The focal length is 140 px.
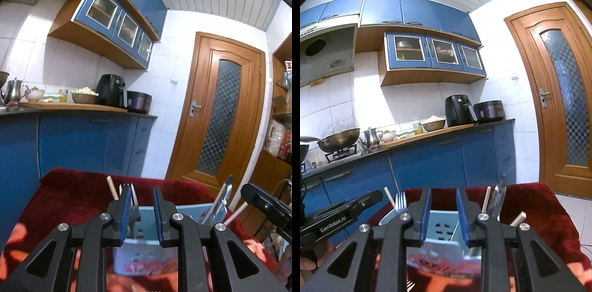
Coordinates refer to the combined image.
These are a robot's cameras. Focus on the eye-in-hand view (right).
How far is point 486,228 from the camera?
0.07 meters

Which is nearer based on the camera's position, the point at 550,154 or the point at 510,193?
the point at 510,193

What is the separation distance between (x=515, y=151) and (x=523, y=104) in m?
0.52

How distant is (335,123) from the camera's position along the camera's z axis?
2.775 feet

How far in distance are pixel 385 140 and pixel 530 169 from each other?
1.42 m

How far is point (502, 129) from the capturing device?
122.4 centimetres

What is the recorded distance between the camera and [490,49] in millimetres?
1250

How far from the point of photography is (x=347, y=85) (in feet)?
2.88

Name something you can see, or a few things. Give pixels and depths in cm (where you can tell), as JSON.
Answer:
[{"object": "fork", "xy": [400, 199], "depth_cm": 24.2}, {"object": "metal spoon", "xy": [499, 193], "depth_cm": 16.5}, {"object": "wooden door", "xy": [563, 101]}, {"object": "light-blue utensil caddy", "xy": [442, 221], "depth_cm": 20.9}, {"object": "air fryer", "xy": [457, 110], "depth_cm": 115.3}, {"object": "wok", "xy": [339, 139], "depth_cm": 60.3}]

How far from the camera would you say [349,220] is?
0.10m

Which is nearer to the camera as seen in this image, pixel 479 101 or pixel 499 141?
pixel 499 141

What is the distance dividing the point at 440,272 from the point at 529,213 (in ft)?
0.80

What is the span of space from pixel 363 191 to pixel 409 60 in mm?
950

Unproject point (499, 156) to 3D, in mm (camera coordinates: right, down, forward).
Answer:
(491, 86, 1196)

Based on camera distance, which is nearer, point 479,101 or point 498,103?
point 498,103

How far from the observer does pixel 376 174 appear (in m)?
0.61

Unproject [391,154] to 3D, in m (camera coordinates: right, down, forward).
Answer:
(-0.275, 0.040, 0.657)

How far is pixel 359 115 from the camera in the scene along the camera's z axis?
0.97m
